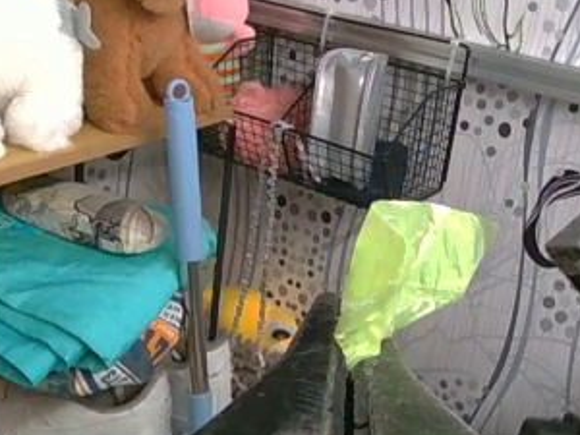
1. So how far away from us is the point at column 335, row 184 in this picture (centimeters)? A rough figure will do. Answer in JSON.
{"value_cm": 75}
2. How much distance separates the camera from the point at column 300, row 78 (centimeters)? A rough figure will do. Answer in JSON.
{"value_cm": 91}
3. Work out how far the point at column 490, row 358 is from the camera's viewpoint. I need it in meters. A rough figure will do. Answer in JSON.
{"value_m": 0.87}
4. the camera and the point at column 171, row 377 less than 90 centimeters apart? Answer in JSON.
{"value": true}
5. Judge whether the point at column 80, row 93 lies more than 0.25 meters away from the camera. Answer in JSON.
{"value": true}
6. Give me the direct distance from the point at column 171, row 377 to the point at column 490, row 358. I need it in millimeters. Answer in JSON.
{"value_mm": 382}
